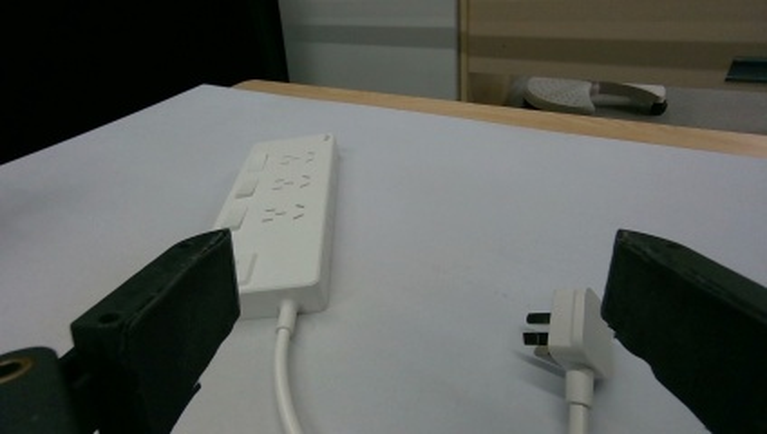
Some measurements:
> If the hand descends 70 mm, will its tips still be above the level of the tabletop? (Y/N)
Y
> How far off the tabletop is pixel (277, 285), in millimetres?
About 24 mm
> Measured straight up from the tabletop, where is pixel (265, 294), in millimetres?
About 20 mm
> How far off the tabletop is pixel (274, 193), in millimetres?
About 24 mm
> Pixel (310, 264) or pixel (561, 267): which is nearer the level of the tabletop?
Pixel (561, 267)
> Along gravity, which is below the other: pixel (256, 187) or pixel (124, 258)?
Pixel (124, 258)
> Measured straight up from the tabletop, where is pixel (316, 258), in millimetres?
About 24 mm
